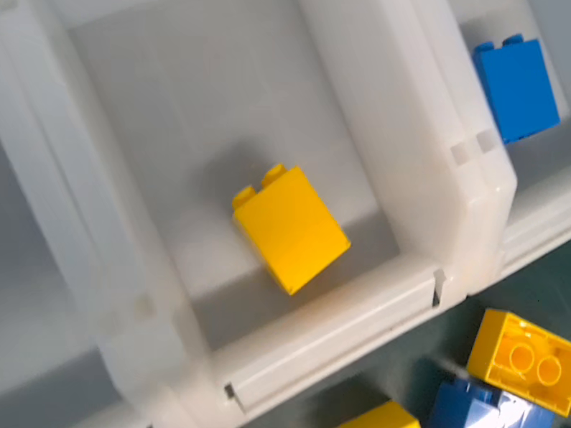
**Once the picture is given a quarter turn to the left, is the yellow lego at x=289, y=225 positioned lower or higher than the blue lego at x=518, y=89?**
lower

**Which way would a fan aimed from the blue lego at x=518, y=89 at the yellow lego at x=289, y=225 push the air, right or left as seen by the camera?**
left

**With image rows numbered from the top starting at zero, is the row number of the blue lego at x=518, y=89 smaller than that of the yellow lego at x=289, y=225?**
yes

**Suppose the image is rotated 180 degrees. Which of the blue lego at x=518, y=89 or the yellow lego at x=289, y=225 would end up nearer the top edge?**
the yellow lego

